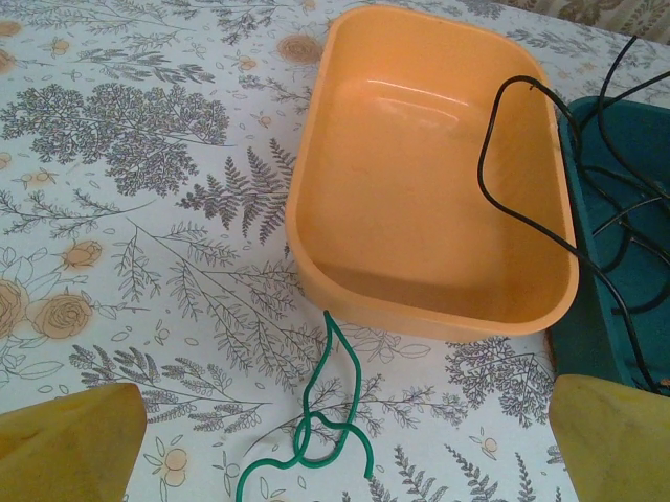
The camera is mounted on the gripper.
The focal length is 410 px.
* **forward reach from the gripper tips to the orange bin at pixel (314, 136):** 17.8 cm
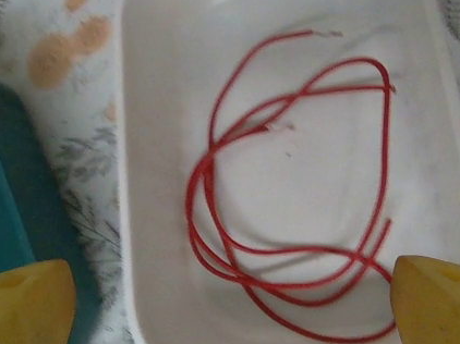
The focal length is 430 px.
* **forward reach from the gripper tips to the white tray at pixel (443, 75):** 9.9 cm
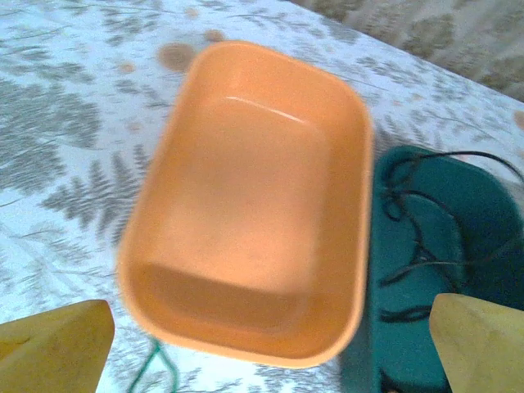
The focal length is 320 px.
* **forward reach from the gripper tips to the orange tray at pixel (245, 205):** 18.6 cm
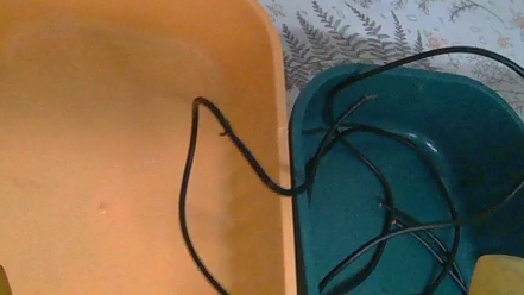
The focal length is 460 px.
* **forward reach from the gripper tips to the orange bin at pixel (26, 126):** 15.3 cm
